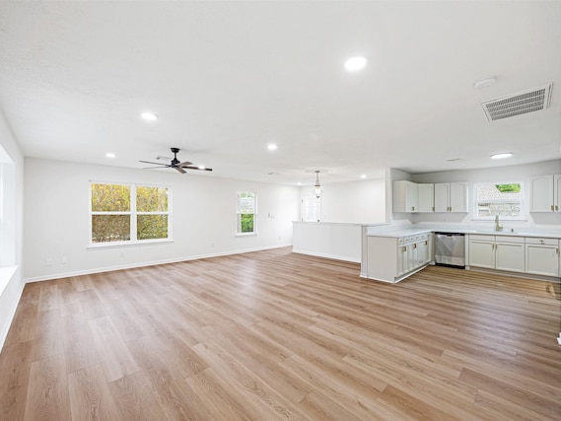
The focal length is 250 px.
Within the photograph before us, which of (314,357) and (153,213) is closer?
(314,357)

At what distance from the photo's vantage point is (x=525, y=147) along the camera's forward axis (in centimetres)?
428

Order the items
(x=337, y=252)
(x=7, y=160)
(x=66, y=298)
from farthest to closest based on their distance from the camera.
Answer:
(x=337, y=252), (x=66, y=298), (x=7, y=160)

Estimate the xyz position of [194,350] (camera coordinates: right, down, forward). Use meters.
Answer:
(-0.87, 1.41, 2.54)

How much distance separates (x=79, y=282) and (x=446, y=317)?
20.8ft

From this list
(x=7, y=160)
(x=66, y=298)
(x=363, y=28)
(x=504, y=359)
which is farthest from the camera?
(x=66, y=298)

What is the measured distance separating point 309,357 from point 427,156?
4302 millimetres

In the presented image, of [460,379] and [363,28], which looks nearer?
[363,28]

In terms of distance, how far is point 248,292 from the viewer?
172 inches

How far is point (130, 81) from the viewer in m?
2.11

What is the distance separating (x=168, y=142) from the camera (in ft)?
13.1

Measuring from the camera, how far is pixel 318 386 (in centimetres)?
201

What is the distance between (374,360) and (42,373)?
2955 millimetres

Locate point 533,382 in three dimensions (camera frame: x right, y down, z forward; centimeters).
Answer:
(204, 139, 208)

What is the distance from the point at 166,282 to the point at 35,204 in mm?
3065

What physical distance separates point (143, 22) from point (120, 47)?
357mm

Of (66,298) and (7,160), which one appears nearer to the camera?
(7,160)

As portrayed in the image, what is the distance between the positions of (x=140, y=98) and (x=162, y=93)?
0.27 m

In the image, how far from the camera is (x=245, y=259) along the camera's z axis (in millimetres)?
7336

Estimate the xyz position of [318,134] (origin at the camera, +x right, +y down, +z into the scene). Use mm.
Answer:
(540, -1075, 3604)

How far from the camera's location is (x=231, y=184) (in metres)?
8.27

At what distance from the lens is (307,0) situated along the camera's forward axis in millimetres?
1300

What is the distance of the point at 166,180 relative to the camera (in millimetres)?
6802
